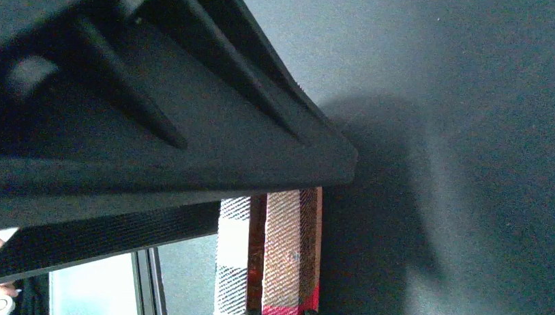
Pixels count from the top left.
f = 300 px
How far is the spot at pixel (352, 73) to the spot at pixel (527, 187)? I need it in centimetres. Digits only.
8.6

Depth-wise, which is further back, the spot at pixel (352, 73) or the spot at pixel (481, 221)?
spot at pixel (352, 73)

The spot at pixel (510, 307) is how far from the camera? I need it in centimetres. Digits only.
10.4

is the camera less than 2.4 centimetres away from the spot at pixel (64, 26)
nope

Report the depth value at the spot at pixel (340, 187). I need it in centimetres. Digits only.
15.2

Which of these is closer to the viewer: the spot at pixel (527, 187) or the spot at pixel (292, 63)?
spot at pixel (527, 187)

